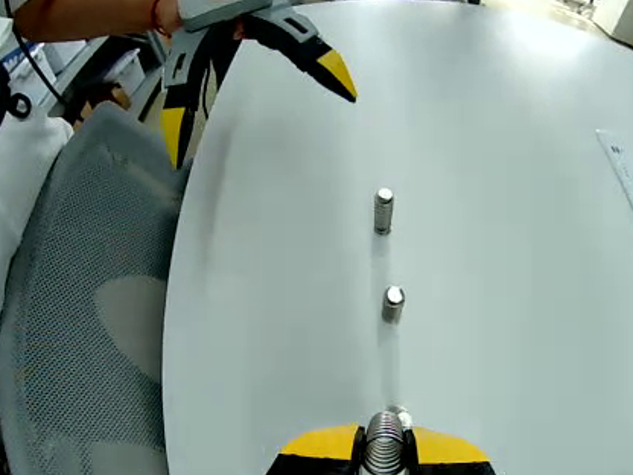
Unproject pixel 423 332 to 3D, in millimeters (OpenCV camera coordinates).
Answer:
(89, 79, 250)

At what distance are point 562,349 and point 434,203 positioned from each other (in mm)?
191

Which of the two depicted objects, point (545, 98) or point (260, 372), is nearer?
point (260, 372)

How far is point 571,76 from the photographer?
0.389 m

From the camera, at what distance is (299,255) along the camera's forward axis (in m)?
0.302

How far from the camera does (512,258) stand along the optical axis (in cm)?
26.5

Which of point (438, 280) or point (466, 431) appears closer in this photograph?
point (466, 431)

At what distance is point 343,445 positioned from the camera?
8.3 cm

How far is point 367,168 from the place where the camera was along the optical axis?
336mm

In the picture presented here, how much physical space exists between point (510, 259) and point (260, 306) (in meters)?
0.238

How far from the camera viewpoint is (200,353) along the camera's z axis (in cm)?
27.4

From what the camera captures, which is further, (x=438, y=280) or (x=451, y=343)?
(x=438, y=280)

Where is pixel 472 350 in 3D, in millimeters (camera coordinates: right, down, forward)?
(129, 95, 235)

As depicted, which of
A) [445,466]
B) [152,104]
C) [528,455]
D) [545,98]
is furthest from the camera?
[152,104]

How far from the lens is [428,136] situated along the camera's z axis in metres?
0.347

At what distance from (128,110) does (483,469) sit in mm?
2091

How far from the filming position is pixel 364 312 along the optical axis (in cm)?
26.6

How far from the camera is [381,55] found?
0.439m

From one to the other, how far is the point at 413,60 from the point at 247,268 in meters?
0.385

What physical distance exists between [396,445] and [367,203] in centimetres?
25.0

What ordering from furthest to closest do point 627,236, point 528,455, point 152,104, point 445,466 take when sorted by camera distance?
point 152,104, point 627,236, point 528,455, point 445,466

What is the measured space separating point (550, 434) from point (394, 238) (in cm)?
23.6

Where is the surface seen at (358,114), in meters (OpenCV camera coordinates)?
(0.046, -0.152, 0.377)
